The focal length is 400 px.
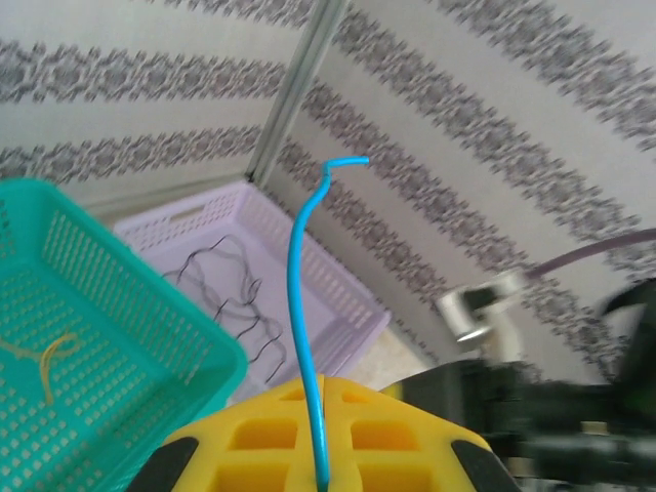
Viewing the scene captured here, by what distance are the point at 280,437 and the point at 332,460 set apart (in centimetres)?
1.6

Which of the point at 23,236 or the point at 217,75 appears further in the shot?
the point at 217,75

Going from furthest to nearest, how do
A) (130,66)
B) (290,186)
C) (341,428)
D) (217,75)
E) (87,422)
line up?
1. (290,186)
2. (217,75)
3. (130,66)
4. (87,422)
5. (341,428)

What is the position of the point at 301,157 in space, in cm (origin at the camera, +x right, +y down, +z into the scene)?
(-4.0, -18.9, 82.8)

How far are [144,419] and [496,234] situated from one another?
55.8 cm

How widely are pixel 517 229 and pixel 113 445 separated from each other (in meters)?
0.605

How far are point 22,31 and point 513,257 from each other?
0.694 meters

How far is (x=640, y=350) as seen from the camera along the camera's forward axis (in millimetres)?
201

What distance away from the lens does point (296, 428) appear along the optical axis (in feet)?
0.232

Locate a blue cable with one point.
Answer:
(298, 267)

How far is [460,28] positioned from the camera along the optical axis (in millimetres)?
582

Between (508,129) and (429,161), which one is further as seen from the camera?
(429,161)

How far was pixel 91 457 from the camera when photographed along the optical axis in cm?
39.8

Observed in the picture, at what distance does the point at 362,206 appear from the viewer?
778mm

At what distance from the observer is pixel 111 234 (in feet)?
1.539

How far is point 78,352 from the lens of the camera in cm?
46.0

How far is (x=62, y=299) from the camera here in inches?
19.35

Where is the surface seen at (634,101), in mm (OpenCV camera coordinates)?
(386, -181, 491)
